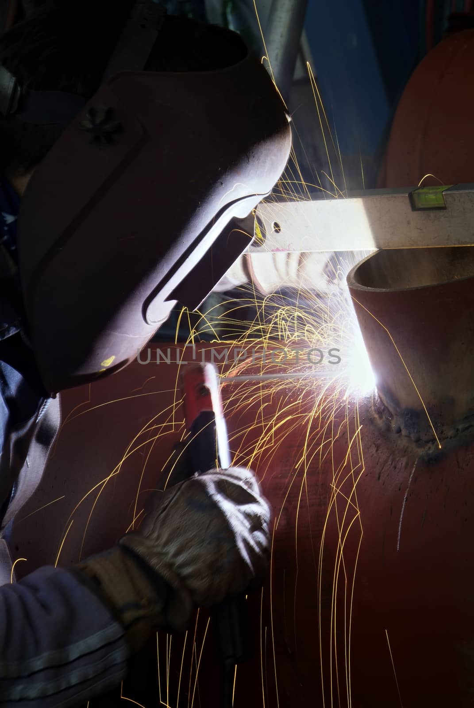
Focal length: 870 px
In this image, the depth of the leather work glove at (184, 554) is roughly 72.8 centimeters.
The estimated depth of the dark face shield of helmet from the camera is 71.3 centimeters.
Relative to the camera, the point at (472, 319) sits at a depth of 73.2 centimeters.
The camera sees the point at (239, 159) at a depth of 72.6 centimeters.
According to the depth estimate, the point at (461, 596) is 69.0 centimeters from the camera.
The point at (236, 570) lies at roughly 72.5 centimeters from the camera.
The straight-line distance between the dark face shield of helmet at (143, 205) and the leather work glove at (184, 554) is 29.2 centimeters.
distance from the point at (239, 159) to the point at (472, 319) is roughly 23.8 centimeters
